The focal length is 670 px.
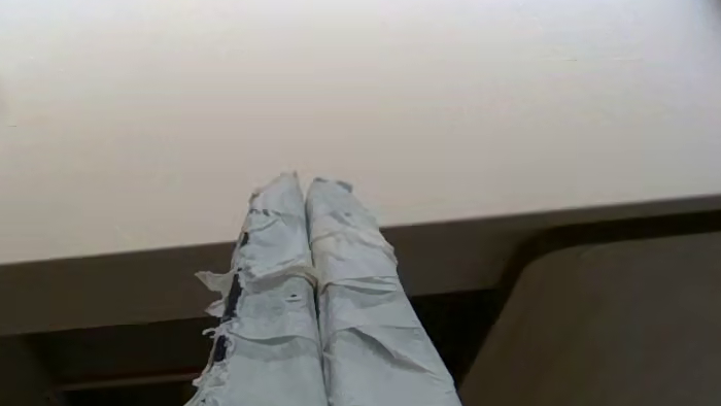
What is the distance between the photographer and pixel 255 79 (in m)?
0.443

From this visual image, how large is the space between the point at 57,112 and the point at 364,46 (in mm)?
210

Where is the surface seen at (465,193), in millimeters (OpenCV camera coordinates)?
(58, -5, 400)

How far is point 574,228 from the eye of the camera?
0.429m

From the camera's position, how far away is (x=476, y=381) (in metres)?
0.592

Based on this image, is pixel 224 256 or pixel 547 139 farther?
pixel 547 139

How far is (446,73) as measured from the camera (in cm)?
46.5

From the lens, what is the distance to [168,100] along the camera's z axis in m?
0.423

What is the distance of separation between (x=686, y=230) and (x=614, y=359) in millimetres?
195

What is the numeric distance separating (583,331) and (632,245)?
0.125 m

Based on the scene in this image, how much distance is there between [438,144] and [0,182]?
26.3 centimetres

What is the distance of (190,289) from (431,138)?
6.84 inches

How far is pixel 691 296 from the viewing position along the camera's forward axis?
1.709 ft

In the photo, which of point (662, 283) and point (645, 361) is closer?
point (662, 283)

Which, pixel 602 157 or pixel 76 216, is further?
pixel 602 157

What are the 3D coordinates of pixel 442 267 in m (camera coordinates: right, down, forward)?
(0.050, 0.041, 0.438)

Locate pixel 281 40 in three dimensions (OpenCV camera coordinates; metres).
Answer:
(-0.056, -0.112, 0.469)

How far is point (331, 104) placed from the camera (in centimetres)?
43.6

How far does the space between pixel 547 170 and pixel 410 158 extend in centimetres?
8.0

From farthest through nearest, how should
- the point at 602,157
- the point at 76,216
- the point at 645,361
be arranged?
the point at 645,361 > the point at 602,157 > the point at 76,216

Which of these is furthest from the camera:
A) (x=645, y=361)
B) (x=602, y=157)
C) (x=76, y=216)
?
(x=645, y=361)

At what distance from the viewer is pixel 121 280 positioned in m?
0.369

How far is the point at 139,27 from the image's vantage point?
465mm
